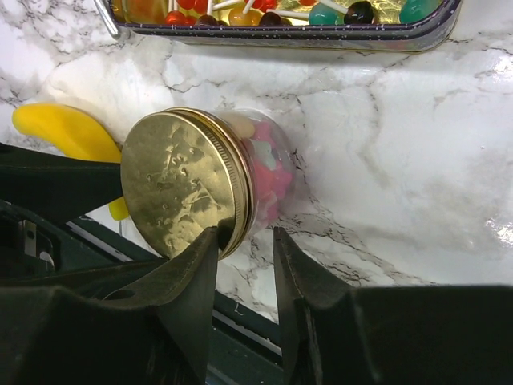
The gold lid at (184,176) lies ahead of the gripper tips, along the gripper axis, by 0.024 metres.
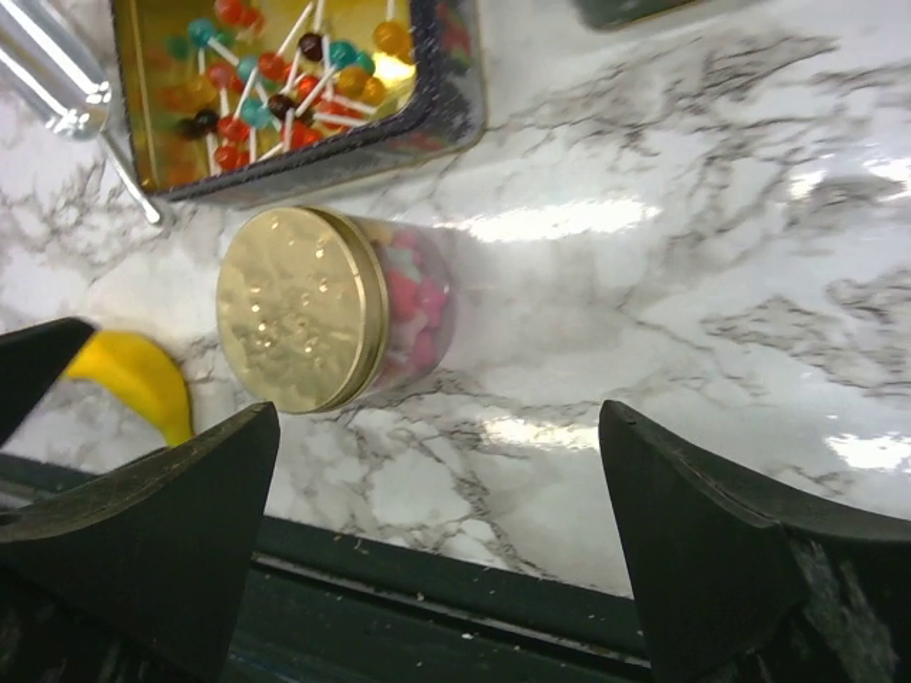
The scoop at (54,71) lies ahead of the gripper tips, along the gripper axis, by 0.263 metres.
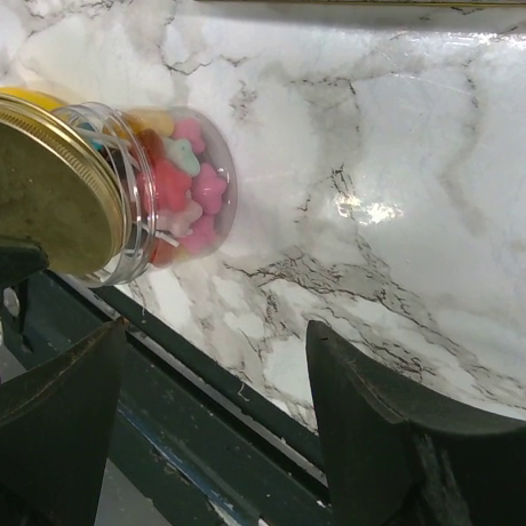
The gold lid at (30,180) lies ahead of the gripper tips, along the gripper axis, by 0.059 metres.
